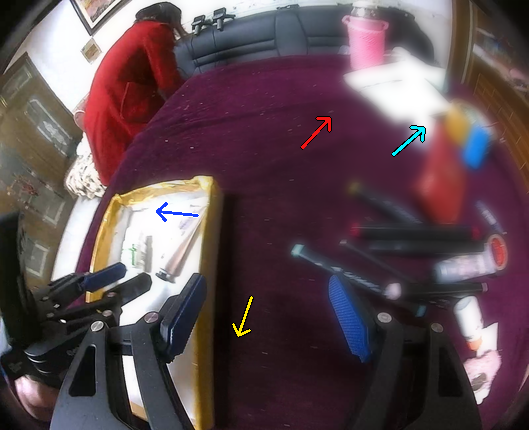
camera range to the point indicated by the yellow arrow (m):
0.175
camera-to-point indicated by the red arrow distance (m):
0.270
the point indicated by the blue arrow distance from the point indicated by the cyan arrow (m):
0.398
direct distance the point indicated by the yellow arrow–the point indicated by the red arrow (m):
0.310
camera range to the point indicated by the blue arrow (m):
0.260
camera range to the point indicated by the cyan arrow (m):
0.195
